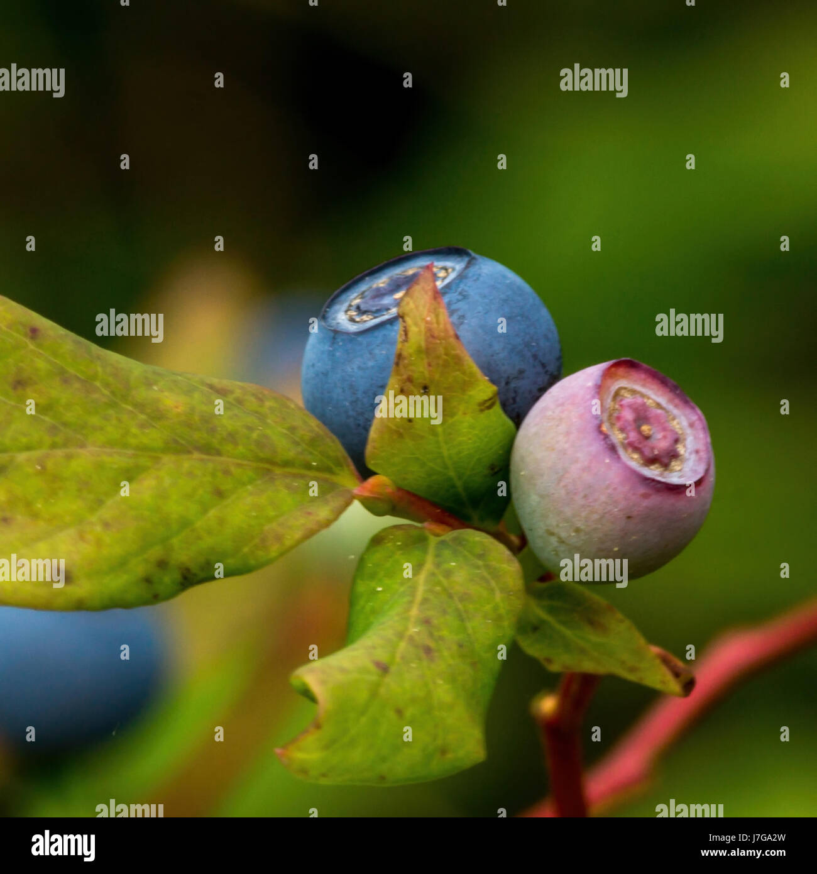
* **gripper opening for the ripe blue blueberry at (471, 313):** 1 centimetre.
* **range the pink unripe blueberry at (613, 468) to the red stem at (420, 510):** 1 centimetre.
